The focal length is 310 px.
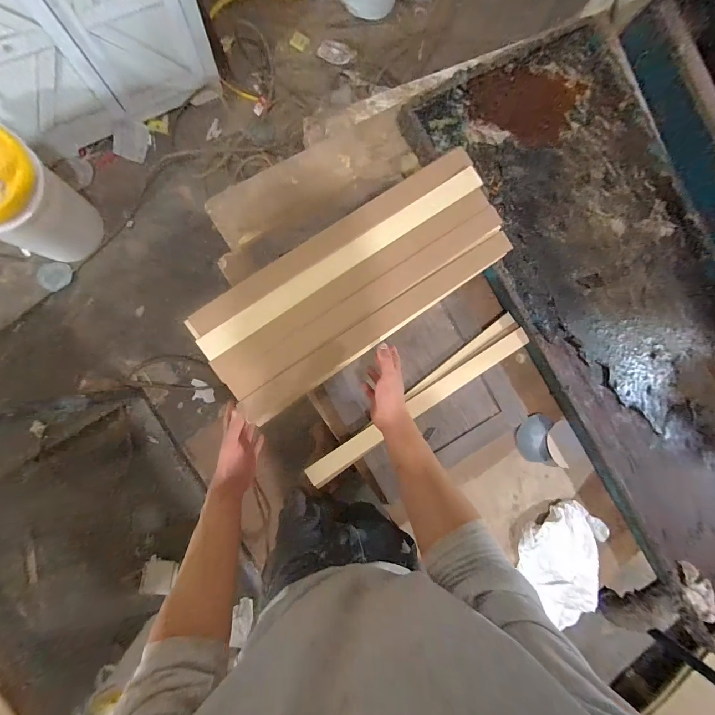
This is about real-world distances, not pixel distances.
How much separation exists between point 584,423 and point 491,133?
28.05 inches

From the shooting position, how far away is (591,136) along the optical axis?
0.765 meters

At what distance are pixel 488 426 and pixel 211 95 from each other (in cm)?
153.1

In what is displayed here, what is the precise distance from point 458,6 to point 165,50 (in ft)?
3.643

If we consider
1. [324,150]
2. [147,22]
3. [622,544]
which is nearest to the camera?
[324,150]

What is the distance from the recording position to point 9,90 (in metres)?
0.919

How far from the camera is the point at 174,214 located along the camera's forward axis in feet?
4.008

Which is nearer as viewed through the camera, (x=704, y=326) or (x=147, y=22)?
(x=704, y=326)

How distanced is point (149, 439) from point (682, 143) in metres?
2.197

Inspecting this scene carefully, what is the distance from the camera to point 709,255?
78.9 centimetres

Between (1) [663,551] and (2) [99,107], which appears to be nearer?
(1) [663,551]

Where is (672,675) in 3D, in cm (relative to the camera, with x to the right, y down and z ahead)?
(108.2, 109.1, 107.8)

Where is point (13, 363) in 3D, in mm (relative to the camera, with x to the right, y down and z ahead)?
(-1334, 25, 1216)

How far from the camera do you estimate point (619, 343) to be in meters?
0.793

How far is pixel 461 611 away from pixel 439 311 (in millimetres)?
544

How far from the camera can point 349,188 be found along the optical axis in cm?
70.9

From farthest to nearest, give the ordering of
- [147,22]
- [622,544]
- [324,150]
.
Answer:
[147,22] > [622,544] > [324,150]

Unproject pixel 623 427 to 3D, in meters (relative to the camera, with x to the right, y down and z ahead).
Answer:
(0.666, 0.175, 0.785)

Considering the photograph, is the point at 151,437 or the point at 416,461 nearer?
the point at 416,461

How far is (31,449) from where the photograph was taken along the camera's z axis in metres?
1.159

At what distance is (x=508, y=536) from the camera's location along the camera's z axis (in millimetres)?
738

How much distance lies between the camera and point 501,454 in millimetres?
744

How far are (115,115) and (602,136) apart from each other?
1529mm
